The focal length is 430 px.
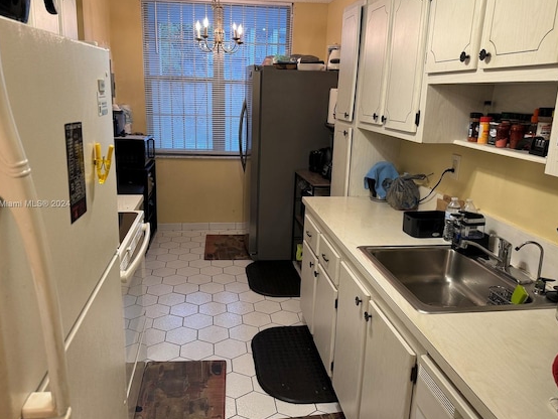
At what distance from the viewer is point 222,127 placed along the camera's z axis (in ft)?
15.4

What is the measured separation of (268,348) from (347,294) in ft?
3.11

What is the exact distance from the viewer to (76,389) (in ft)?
3.00

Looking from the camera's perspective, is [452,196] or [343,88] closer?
[452,196]

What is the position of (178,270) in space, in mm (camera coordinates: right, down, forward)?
(-895, 543, 3768)

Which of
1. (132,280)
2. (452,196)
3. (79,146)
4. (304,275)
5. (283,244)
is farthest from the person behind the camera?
(283,244)

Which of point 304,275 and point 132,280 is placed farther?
point 304,275

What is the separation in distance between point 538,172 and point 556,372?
0.96m

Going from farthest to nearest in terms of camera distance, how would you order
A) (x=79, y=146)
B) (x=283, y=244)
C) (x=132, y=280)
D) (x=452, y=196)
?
1. (x=283, y=244)
2. (x=452, y=196)
3. (x=132, y=280)
4. (x=79, y=146)

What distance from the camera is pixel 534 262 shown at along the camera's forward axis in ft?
5.42

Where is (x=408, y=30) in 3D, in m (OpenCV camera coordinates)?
(0.62, -0.86, 2.05)

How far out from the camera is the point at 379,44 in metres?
2.38

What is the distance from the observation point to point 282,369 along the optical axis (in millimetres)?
2447

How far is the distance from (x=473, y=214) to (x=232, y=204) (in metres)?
3.25

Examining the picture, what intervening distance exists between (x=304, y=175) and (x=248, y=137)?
3.00ft

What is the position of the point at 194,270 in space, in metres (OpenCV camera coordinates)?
(-0.76, 0.55, 3.79)

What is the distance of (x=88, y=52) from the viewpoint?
3.26 feet

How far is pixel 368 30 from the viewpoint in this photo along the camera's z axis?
8.35ft

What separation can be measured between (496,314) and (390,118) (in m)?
1.23

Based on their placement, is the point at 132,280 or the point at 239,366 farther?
the point at 239,366

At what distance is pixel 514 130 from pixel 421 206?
0.94 m

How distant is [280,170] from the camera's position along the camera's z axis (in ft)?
12.5

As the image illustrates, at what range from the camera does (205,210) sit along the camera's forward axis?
190 inches
